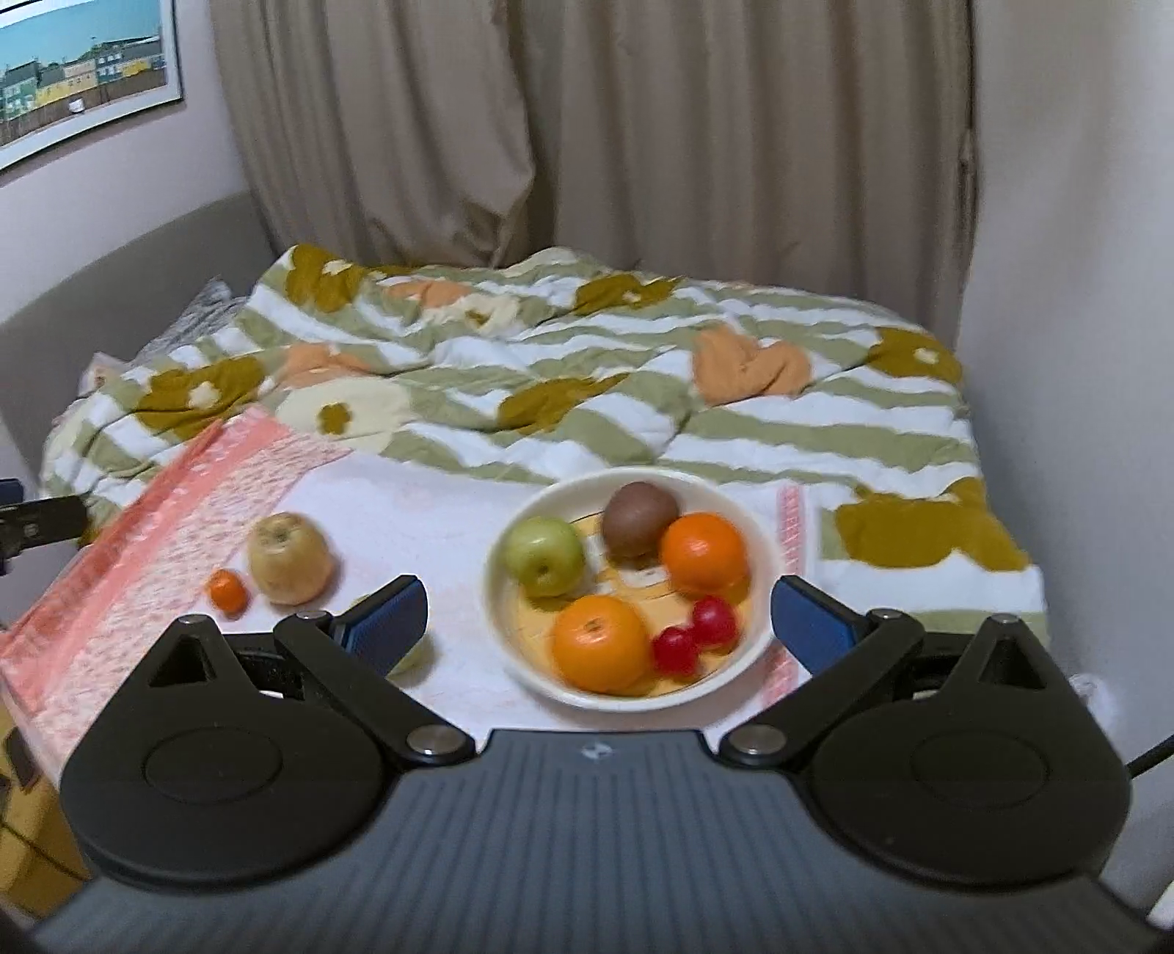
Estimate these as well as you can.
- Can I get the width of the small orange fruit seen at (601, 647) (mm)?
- approx. 55 millimeters
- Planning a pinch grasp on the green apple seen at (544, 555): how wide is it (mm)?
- approx. 52 millimeters
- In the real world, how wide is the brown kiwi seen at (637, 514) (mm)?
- approx. 45 millimeters
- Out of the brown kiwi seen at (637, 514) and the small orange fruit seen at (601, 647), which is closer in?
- the small orange fruit
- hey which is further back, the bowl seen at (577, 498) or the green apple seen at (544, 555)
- the bowl
